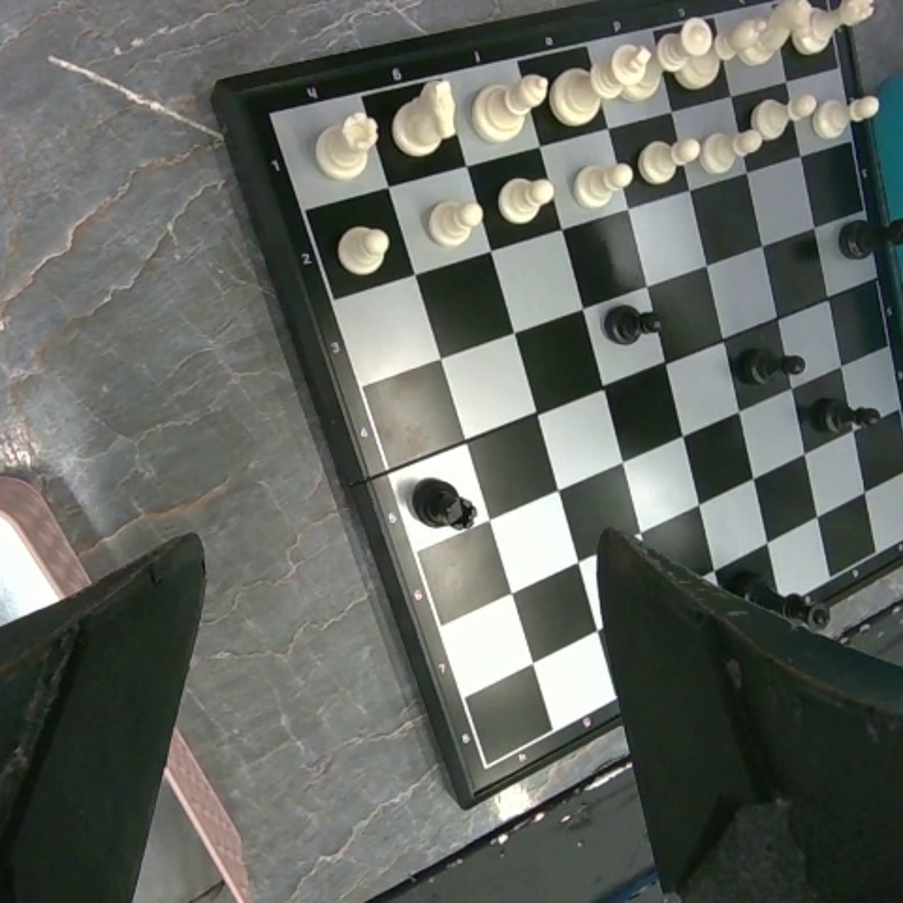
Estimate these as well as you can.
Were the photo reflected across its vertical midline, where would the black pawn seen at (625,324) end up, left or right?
left

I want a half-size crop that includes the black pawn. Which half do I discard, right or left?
left

